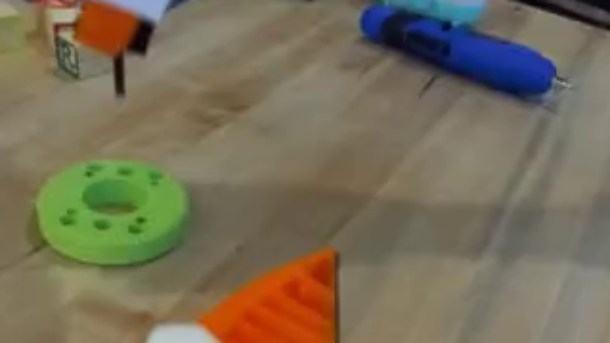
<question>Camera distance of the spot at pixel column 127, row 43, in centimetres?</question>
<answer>30.4 centimetres</answer>
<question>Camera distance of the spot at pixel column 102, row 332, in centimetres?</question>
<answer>36.4 centimetres</answer>
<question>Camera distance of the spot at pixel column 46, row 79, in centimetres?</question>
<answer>58.4 centimetres</answer>
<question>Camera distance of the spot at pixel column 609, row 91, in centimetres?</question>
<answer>73.5 centimetres</answer>
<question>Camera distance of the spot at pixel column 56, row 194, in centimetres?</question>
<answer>42.7 centimetres</answer>
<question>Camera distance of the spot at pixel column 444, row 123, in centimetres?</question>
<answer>61.8 centimetres</answer>
